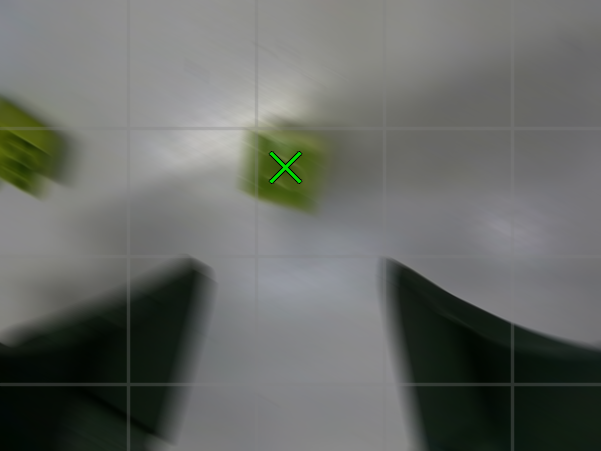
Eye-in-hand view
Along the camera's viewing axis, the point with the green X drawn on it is 16.8cm out.
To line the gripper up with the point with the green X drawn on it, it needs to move 0.5cm left.
